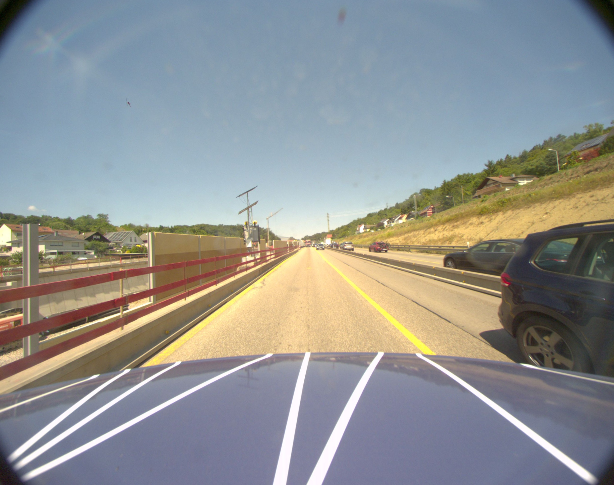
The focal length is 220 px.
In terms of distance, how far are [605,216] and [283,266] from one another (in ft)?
71.7

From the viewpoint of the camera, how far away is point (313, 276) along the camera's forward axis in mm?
10873

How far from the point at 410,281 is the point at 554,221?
18.2 meters

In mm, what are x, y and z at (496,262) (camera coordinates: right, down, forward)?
(2542, 242, 2907)

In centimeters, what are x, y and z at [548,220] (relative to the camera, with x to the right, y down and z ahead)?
(2009, -207, 1804)

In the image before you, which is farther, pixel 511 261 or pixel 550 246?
pixel 511 261

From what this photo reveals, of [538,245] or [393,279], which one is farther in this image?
[393,279]

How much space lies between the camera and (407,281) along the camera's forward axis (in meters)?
8.66

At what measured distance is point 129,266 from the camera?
35946 millimetres

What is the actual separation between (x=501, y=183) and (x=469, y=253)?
84321 millimetres

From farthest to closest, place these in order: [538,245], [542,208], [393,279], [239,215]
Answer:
[542,208]
[239,215]
[393,279]
[538,245]

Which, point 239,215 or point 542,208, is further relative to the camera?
point 542,208

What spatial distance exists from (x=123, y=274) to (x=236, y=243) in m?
23.7

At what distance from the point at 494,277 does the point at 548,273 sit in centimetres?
66

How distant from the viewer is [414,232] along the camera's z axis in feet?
133

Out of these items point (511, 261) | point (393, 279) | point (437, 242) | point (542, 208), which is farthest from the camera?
point (437, 242)

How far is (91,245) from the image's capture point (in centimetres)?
7333

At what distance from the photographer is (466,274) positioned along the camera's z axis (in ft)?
10.9

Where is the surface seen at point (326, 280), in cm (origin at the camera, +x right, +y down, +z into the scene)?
(80, 156, 961)

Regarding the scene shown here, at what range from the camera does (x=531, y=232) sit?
18113mm

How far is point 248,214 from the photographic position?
1693 centimetres

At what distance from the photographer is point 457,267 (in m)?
3.61

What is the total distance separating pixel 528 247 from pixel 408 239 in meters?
40.3
